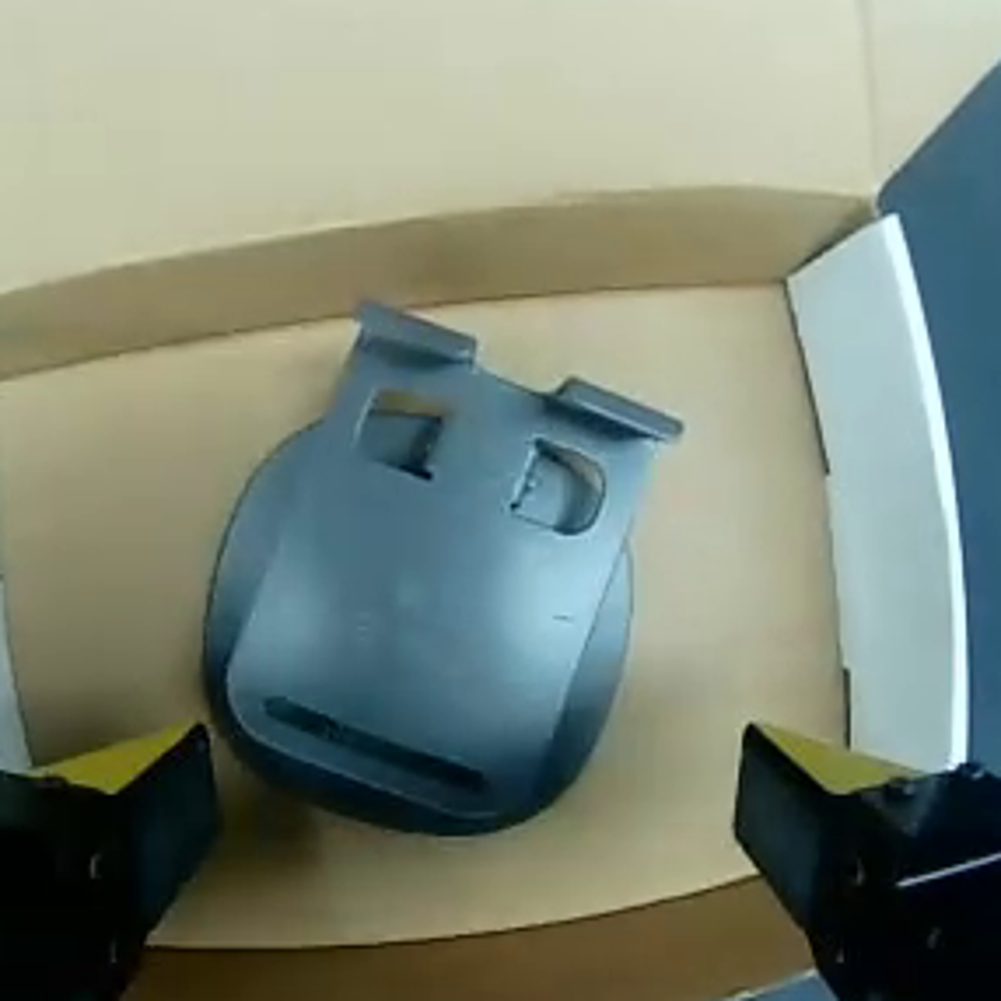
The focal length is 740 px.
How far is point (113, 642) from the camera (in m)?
0.144
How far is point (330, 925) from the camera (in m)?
0.142
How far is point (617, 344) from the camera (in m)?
0.155
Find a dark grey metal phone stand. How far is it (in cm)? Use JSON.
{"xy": [421, 596], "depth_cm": 12.9}
